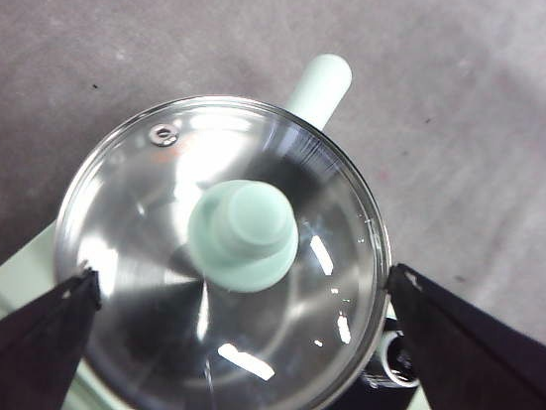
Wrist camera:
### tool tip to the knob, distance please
Approximately 4.8cm.

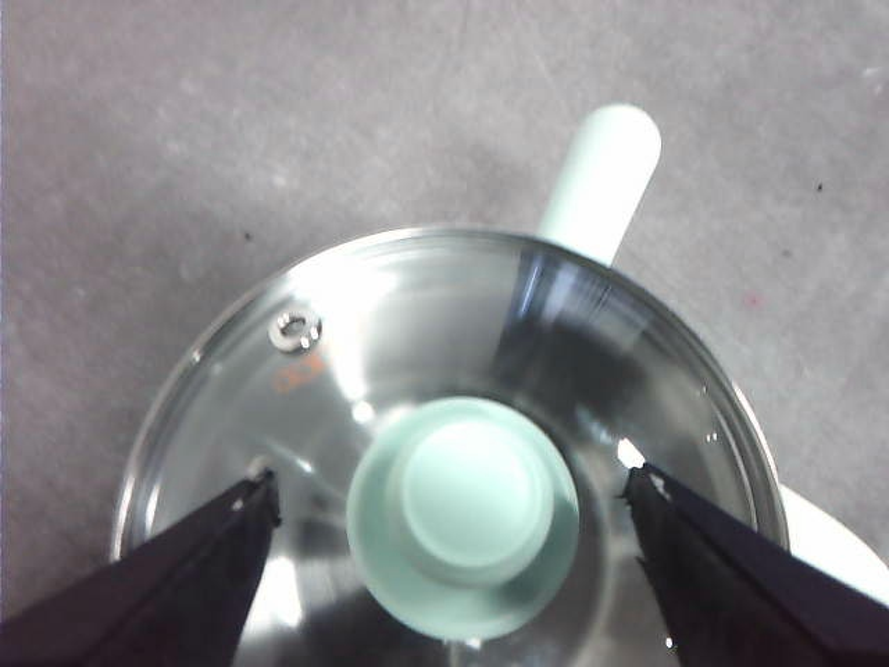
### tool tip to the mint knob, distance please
Approximately 1.1cm.

